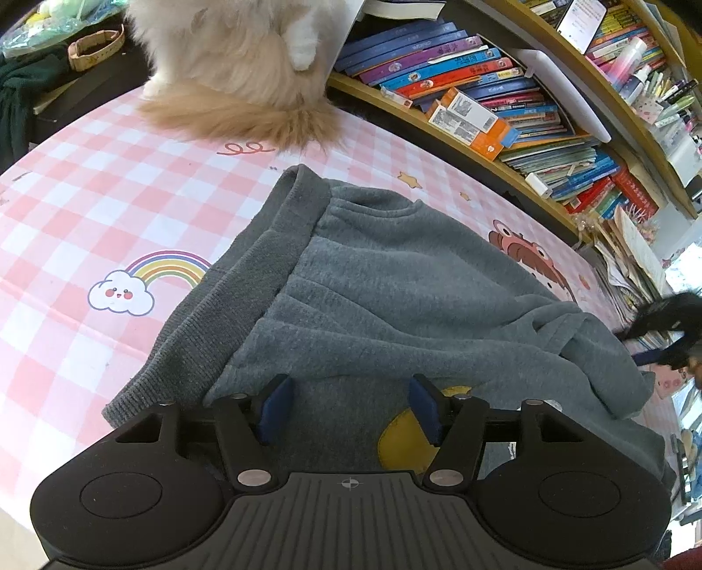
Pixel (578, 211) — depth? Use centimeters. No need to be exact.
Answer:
61 cm.
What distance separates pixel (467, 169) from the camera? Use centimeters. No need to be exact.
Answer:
54 cm.
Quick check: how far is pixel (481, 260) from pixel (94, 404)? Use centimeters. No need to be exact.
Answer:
28 cm.
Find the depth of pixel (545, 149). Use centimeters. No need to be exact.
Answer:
53 cm.
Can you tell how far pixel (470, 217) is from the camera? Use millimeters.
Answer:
402 mm.
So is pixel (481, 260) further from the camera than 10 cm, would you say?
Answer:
Yep.
